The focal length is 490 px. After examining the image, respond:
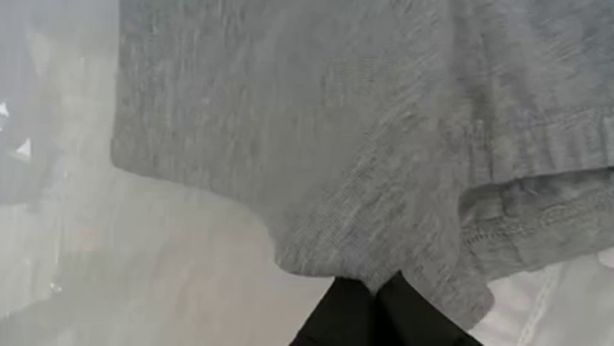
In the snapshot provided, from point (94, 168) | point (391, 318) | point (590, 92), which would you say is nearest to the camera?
point (391, 318)

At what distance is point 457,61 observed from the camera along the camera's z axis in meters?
0.16

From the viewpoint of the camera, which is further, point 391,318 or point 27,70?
point 27,70

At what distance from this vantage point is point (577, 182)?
0.16 metres

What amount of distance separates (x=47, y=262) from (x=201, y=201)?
0.09m

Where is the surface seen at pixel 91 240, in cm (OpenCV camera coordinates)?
(-10.1, 3.2, 22.9)

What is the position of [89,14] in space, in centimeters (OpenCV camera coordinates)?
(-9.1, -6.6, 21.1)

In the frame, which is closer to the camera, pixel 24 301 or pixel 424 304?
pixel 424 304

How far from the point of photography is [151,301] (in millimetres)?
225

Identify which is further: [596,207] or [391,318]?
[596,207]

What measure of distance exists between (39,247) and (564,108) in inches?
9.29

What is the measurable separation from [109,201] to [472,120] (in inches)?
6.28

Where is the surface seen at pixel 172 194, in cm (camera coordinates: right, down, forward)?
(-5.8, 0.9, 21.3)

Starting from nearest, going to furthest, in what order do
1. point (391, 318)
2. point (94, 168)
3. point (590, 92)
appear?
point (391, 318)
point (590, 92)
point (94, 168)

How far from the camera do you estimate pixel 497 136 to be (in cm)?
16.3

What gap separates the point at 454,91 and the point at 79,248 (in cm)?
18.3

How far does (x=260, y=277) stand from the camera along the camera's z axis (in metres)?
0.21

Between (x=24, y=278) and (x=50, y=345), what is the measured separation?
0.04 metres

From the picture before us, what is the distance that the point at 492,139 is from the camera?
0.16 metres

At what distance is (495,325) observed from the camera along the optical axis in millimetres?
183

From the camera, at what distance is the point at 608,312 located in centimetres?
17.4

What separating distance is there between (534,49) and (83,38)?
178 millimetres

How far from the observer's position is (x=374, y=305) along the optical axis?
84 millimetres
